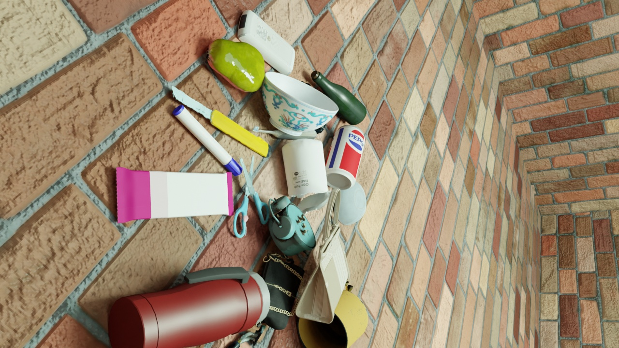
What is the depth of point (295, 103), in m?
0.762
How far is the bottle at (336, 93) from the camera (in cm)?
97.7
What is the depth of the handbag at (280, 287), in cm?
73.0
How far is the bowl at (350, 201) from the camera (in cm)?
97.8
